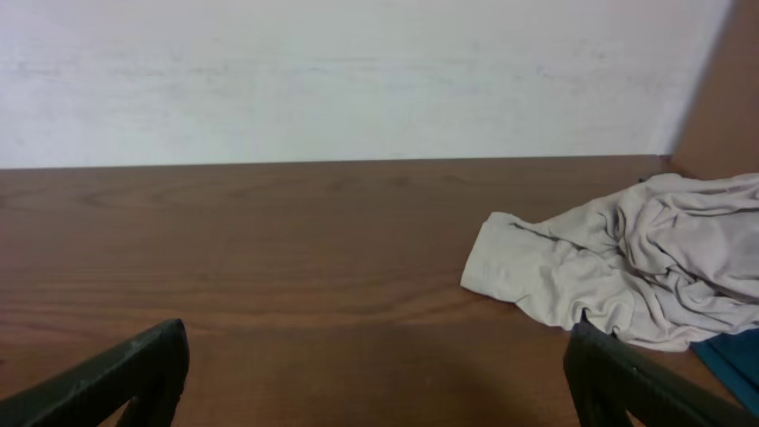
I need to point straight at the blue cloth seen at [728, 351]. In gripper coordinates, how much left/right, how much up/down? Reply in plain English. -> Aligning the claw with the blue cloth seen at [728, 351] in the gripper's frame takes 28 centimetres right and 15 centimetres down.
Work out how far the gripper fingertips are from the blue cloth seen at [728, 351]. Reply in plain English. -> Measured at the fingertips, my distance to the blue cloth seen at [728, 351] is 35 centimetres.
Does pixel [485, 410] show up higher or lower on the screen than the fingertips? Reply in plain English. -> Pixel [485, 410] is lower in the picture.
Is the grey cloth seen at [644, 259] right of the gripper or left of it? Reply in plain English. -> Horizontally, the grey cloth seen at [644, 259] is offset from the gripper to the right.
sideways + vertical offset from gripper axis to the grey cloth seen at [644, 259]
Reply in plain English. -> The alignment correction needed for the grey cloth seen at [644, 259] in the end effector's frame is 24 centimetres right and 11 centimetres down.
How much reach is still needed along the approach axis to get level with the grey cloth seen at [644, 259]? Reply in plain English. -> For the fingertips to be even with the grey cloth seen at [644, 259], the arm must advance 22 centimetres.
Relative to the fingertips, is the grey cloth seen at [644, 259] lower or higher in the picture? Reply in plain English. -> The grey cloth seen at [644, 259] is higher in the picture.
